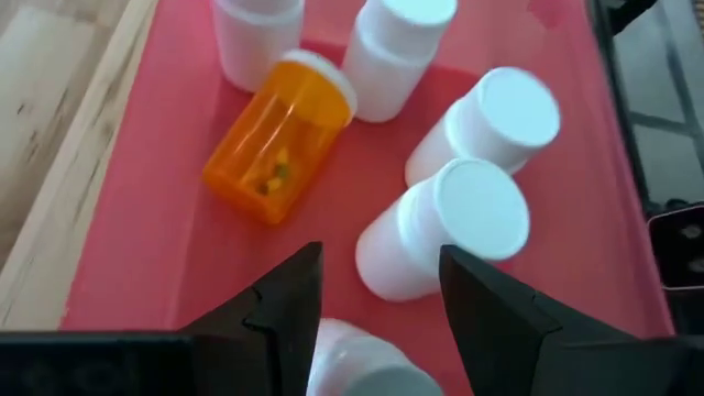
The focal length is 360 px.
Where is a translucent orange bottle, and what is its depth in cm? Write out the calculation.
Position in the image: (265, 161)
Opposite edges: (235, 205), (331, 64)
Size in pixels = √((331 - 235)² + (205 - 64)²) = 171 px
Physical size ≈ 7.2 cm
Depth = focal length × physical size / size in pixels = 360 × 7.2 / 171 = 15.2 cm
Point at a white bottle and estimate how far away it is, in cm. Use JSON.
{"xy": [399, 25], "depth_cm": 14.0}
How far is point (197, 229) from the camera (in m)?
0.162
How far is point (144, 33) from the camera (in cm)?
19.1
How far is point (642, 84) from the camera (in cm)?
174.8
